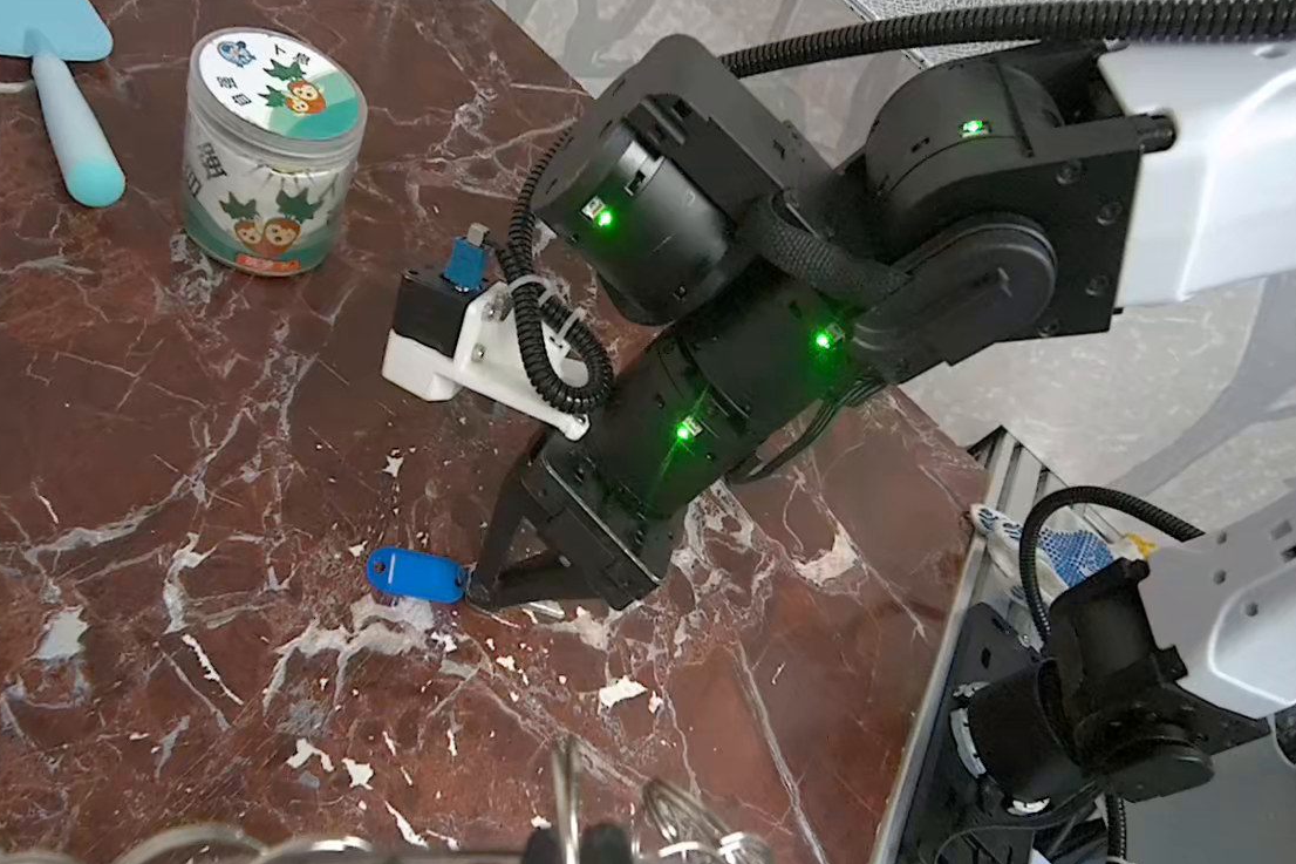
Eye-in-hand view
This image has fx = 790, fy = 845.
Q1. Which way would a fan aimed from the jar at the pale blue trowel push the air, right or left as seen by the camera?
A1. left

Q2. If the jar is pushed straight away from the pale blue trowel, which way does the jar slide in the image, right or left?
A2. right

